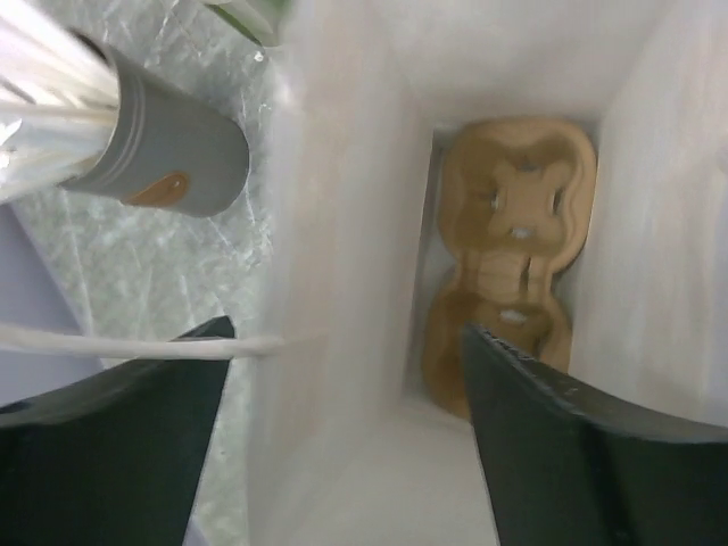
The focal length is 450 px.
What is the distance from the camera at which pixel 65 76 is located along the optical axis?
0.30m

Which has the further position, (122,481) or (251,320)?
(251,320)

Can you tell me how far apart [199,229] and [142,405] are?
1.239ft

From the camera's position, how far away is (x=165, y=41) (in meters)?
0.46

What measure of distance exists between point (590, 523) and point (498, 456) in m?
0.04

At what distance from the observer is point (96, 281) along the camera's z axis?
477 mm

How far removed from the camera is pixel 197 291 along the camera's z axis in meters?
0.44

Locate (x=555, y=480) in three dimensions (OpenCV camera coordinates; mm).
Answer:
(33, 35, 76)

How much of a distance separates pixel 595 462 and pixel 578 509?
0.01 meters

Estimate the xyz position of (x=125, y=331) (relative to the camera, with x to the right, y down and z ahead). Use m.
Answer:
(-0.249, 0.059, 0.465)

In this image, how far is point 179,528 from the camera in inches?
4.28

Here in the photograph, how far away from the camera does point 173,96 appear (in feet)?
1.10

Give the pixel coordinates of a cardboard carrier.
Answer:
[512,250]

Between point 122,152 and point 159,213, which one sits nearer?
point 122,152

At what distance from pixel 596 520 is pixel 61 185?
335 millimetres

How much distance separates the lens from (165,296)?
17.79 inches

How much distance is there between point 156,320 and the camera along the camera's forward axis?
0.46 meters

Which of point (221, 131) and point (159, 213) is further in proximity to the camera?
point (159, 213)
